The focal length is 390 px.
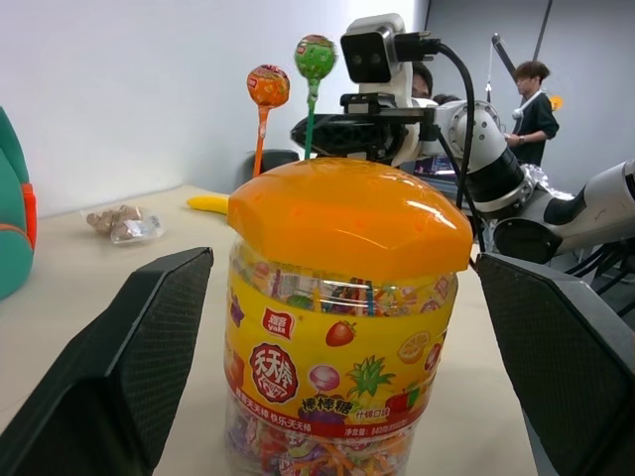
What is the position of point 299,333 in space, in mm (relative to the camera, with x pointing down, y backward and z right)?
(42, -174, -8)

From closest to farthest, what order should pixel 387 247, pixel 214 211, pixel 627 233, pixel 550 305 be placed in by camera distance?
1. pixel 550 305
2. pixel 387 247
3. pixel 627 233
4. pixel 214 211

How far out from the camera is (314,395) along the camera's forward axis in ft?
0.59

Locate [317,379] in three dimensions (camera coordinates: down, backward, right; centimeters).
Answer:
(6.3, -17.7, 0.0)

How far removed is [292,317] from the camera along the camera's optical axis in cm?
17.4

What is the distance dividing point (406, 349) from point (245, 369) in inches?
3.18

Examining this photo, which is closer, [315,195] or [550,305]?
[550,305]

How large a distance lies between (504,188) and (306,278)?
309mm

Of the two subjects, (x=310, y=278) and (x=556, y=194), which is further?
(x=556, y=194)

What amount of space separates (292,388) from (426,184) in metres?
0.12

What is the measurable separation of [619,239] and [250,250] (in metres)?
0.35

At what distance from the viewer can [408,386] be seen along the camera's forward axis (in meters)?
0.19

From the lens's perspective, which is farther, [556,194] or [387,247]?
[556,194]

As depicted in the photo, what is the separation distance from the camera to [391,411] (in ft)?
0.62

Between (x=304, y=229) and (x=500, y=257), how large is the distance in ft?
0.27

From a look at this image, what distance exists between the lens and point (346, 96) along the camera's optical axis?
0.33m

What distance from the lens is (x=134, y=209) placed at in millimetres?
626

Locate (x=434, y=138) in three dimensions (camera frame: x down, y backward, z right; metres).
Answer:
(-0.088, -0.338, 0.101)

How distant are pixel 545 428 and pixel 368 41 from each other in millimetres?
293

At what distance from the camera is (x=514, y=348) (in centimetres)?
8.3

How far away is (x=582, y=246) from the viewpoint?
37.7 cm

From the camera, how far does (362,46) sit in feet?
1.00

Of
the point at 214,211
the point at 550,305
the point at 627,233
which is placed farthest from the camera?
the point at 214,211
